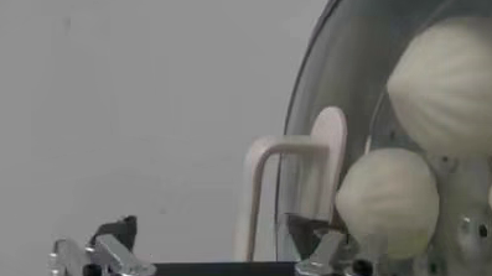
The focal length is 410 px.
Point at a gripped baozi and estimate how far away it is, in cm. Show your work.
Position in the image: (466, 68)
Edge pixels: (462, 17), (462, 156)
Span in the image = 156 − 17 = 139 px
Actual span ≈ 7.3 cm
Depth = focal length × actual span ÷ span in the image = 410 × 7.3 ÷ 139 = 21.5 cm
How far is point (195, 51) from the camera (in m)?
0.51
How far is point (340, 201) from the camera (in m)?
0.29
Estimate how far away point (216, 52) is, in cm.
51.4
